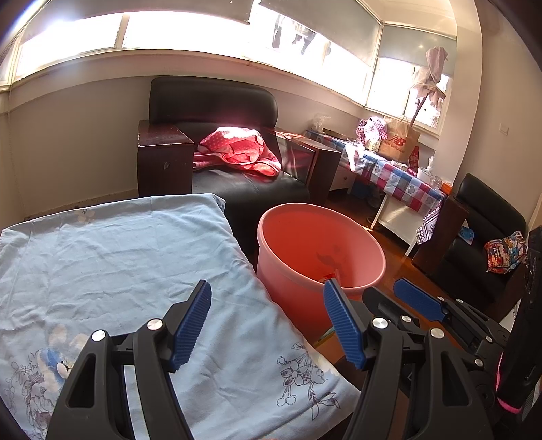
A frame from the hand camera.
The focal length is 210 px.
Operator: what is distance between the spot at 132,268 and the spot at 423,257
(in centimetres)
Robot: Approximately 156.0 centimetres.
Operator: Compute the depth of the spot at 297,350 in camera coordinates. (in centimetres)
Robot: Around 19.3 centimetres.
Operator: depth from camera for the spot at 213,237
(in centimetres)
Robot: Somewhere near 33.5 centimetres.
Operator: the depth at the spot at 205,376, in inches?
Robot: About 6.1 inches.
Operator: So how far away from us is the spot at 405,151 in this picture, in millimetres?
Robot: The spot at 405,151 sits about 1495 millimetres away.
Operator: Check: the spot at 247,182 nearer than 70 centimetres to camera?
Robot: no
